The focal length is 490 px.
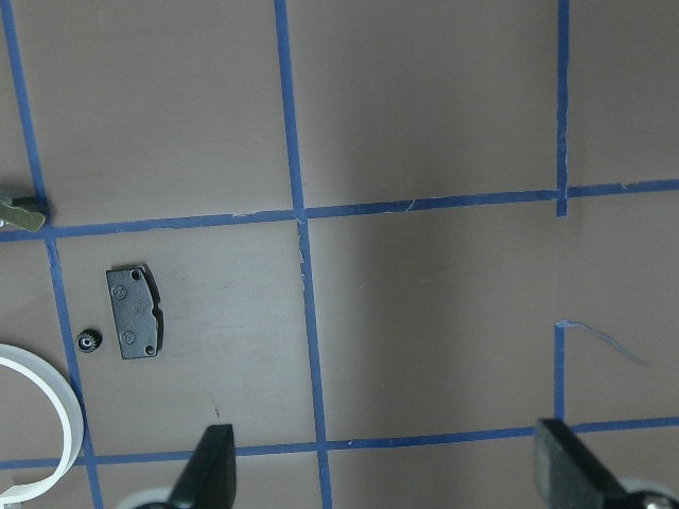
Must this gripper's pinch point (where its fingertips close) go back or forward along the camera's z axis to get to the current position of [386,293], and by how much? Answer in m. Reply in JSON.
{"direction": "forward", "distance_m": 0.314}

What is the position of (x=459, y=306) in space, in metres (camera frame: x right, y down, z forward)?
(0.114, 0.049, 0.476)

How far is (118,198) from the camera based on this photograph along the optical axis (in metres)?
0.459

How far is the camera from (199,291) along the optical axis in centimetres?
47.5

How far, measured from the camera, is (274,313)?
1.571 feet

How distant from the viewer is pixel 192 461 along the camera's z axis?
4.85 inches

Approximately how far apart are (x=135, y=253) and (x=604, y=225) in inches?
17.44

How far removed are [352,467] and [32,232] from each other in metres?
0.391

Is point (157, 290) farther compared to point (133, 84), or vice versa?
point (157, 290)

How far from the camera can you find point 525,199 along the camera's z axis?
45.6 cm

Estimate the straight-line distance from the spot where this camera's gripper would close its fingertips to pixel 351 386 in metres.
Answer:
0.340

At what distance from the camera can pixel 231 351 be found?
19.16 inches

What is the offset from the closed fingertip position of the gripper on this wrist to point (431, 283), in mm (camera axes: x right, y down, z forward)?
(73, -31, 312)

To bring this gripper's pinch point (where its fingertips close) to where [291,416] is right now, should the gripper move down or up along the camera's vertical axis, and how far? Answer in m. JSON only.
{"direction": "down", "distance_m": 0.105}

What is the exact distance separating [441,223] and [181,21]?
0.293 meters

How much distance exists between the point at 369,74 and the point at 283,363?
28.5 cm

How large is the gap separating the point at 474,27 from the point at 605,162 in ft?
0.560

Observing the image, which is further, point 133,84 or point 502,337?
point 502,337

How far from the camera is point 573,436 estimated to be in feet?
0.432

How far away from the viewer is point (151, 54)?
0.435 meters

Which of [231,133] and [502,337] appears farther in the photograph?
[502,337]

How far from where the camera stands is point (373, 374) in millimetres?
490

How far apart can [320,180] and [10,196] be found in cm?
27.7

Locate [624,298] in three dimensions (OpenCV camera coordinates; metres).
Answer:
(0.271, 0.041, 0.473)

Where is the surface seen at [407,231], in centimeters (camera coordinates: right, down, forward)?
(6.2, -2.3, 46.3)
